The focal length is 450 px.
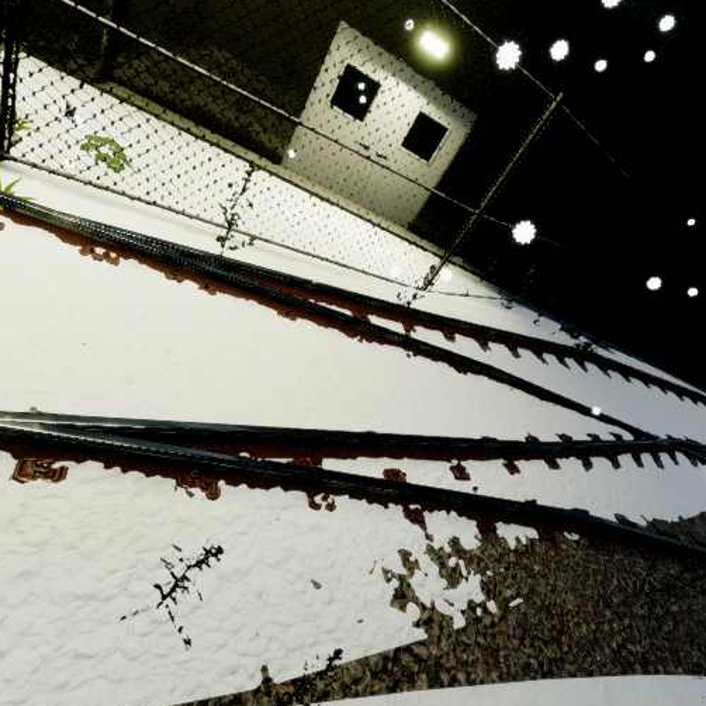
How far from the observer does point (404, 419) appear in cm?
403

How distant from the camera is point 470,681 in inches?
102

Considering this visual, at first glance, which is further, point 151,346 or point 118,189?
point 118,189

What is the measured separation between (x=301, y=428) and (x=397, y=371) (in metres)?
1.67

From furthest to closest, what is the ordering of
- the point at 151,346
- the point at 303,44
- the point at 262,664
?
the point at 303,44
the point at 151,346
the point at 262,664

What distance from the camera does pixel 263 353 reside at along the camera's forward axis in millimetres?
3756

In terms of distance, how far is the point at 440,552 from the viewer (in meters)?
3.10

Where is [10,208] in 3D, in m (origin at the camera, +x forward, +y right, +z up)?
(3.39, -2.54, 1.06)

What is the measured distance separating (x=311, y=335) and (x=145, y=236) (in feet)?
5.44

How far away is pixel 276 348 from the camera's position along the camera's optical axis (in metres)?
3.95

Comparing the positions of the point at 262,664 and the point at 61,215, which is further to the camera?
the point at 61,215

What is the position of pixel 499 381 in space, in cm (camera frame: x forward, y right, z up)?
(576, 188, -39)

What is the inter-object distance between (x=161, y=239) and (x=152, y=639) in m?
3.12

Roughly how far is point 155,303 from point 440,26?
7.23 m

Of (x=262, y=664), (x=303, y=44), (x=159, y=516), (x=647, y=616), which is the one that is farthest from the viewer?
(x=303, y=44)

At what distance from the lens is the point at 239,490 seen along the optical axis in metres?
2.60

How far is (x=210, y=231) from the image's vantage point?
539cm

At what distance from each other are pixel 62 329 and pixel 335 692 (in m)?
2.66

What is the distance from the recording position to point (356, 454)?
3.30m

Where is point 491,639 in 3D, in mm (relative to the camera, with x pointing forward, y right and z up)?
(2848, 907, -1878)

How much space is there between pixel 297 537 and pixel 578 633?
7.78ft

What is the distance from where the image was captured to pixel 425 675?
2.46 metres

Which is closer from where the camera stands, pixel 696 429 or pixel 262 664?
pixel 262 664
